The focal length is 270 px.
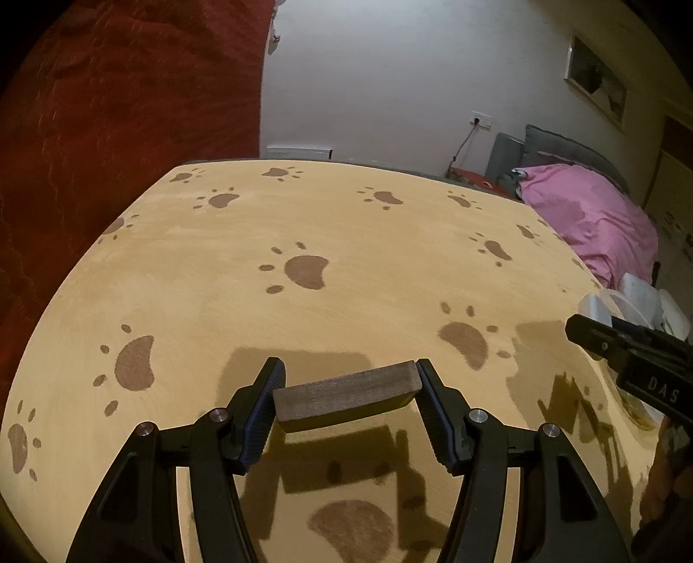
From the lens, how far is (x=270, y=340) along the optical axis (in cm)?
16.9

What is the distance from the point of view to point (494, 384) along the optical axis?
16.6 cm

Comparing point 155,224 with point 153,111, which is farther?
point 153,111

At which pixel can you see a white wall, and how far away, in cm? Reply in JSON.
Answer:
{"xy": [390, 78], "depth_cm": 116.4}

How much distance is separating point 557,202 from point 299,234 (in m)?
1.479

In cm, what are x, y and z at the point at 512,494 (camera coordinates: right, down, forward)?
(10.2, 12.4, 10.6)

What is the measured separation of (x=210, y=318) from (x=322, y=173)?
0.303 m

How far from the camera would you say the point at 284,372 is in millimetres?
117

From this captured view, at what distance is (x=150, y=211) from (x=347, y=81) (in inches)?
57.39

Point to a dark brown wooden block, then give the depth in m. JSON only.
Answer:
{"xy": [346, 396], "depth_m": 0.095}

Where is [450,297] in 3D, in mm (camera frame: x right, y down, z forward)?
(91, 3, 226)

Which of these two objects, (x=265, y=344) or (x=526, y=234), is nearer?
(x=265, y=344)

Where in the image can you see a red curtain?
[129, 108]

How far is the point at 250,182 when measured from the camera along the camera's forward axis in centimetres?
33.9

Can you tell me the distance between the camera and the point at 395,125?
1380 millimetres

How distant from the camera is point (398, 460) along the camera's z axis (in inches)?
4.88

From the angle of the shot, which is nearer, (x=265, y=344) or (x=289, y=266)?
(x=265, y=344)

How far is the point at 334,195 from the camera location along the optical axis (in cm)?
33.2

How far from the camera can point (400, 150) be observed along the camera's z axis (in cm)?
149.1

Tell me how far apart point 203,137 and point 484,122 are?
5.544 ft
